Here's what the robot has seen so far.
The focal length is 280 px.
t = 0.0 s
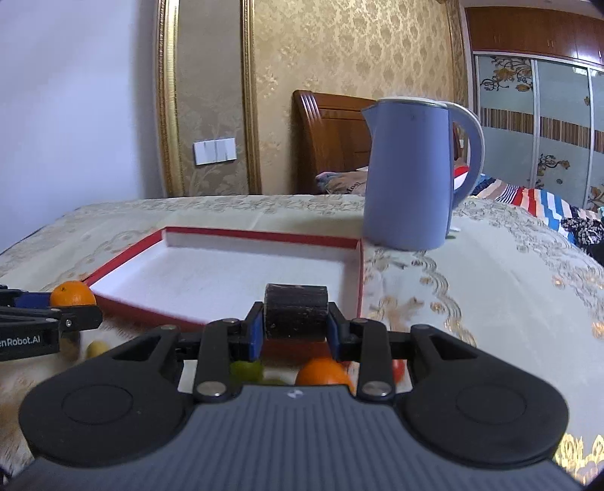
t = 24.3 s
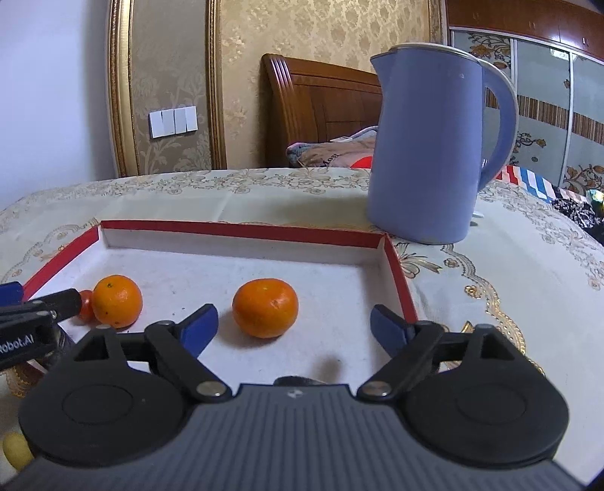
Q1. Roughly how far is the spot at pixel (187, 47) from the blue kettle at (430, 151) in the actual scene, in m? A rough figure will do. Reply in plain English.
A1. Roughly 0.93 meters.

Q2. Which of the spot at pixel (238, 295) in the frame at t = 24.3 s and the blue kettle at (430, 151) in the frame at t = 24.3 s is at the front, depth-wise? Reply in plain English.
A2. the spot at pixel (238, 295) in the frame at t = 24.3 s

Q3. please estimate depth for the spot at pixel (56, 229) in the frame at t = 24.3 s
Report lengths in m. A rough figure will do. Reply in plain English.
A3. Depth: 0.34 meters.

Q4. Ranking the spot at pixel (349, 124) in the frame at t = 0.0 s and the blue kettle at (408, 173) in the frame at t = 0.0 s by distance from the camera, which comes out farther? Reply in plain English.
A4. The spot at pixel (349, 124) in the frame at t = 0.0 s is the more distant one.

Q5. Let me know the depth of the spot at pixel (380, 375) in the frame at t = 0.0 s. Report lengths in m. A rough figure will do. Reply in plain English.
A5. It's about 0.06 meters away.

